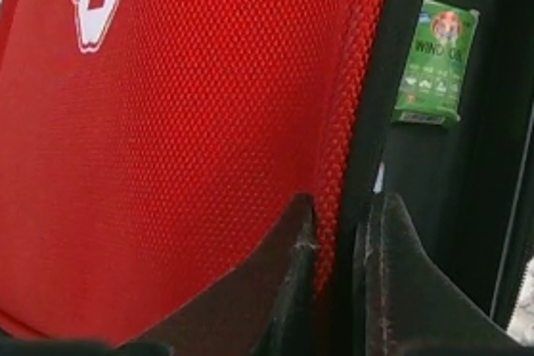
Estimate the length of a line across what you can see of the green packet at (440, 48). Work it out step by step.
Actual size: about 5.9 cm
Edge pixels: (424, 124), (450, 6)
Size in the image = sqrt((450 - 424)^2 + (124 - 6)^2) = 121 px
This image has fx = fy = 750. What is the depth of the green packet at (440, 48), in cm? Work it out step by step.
Distance = focal length * actual size / size in the image = 750 * 5.9 / 121 = 36.6 cm
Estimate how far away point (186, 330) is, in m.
0.082
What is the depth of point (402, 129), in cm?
37.1
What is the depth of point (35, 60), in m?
0.218
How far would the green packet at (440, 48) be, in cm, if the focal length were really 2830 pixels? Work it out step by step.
Distance = focal length * actual size / size in the image = 2830 * 5.9 / 121 = 138.0 cm
